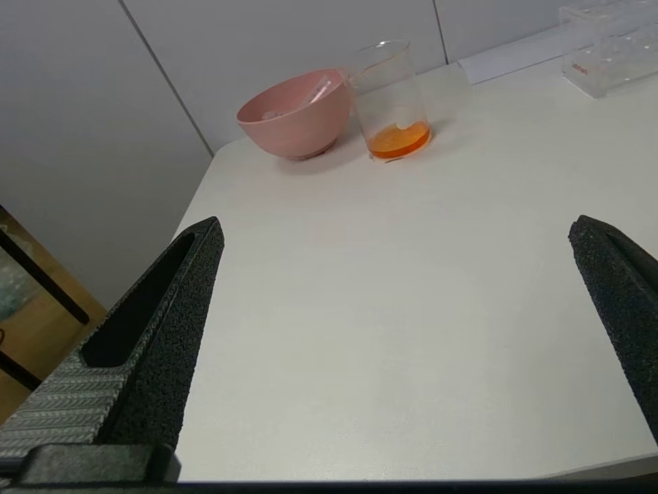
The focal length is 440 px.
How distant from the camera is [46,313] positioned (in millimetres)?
2377

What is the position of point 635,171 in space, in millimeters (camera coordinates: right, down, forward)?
(237, -58, 320)

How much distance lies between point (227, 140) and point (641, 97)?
57.7cm

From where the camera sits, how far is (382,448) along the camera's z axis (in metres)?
0.242

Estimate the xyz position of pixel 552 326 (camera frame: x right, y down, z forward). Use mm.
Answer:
(134, 48, 255)

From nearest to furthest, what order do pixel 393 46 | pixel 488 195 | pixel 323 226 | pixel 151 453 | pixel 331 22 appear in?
pixel 151 453, pixel 488 195, pixel 323 226, pixel 393 46, pixel 331 22

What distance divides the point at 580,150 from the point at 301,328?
0.915 ft

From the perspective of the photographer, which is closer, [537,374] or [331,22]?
[537,374]

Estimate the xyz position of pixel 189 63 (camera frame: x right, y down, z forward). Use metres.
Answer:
(-0.203, -0.270, 0.663)

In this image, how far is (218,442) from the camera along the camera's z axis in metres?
0.290

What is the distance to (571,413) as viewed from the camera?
0.702 ft

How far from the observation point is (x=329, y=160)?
526 millimetres

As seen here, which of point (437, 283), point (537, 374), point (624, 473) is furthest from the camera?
point (437, 283)

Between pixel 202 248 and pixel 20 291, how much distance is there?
288.3cm

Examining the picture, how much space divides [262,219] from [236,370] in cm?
19.5

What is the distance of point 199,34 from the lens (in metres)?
0.638

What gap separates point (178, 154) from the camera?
0.760 metres

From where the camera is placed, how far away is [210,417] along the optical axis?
0.308 metres

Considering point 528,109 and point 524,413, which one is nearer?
point 524,413

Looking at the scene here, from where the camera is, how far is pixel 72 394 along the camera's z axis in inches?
2.82

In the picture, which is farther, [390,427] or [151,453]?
[390,427]

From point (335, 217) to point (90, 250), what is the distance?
0.673m

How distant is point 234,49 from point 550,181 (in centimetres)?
49.4
